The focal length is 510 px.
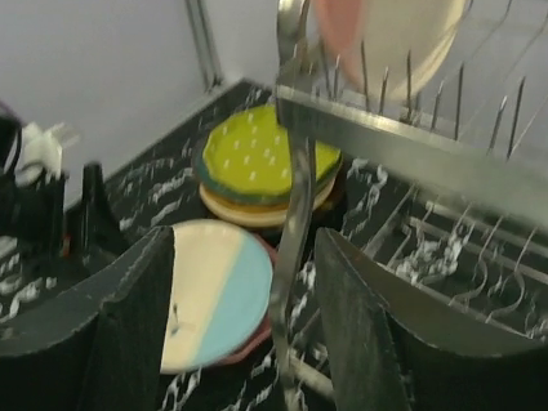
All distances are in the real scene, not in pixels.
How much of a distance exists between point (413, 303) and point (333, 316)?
0.031 metres

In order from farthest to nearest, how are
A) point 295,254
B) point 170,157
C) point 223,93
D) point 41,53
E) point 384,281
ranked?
point 223,93 > point 170,157 > point 41,53 > point 295,254 > point 384,281

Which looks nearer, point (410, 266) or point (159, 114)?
point (410, 266)

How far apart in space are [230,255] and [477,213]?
31.1 centimetres

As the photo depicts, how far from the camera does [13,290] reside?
0.693m

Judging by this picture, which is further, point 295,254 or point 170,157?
point 170,157

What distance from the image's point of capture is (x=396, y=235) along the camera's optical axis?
27.02 inches

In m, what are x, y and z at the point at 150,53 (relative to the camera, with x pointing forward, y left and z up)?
(0.907, 0.229, 0.281)

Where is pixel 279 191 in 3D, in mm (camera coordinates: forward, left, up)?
(645, -6, 19)

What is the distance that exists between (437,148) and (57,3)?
693mm

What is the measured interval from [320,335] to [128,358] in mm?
521

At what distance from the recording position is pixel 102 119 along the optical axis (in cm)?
88.7

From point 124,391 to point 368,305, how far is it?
0.047 m

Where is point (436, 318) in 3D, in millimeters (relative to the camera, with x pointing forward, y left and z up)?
(83, -26, -18)

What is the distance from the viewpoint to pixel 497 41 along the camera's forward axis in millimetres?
634

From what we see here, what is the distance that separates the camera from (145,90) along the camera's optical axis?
936mm

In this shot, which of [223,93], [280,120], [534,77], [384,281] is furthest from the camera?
[223,93]

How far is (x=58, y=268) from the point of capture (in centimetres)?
54.5

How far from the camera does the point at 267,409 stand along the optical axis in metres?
0.544

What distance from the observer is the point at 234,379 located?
0.570 m

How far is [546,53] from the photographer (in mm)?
606

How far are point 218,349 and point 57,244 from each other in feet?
0.672
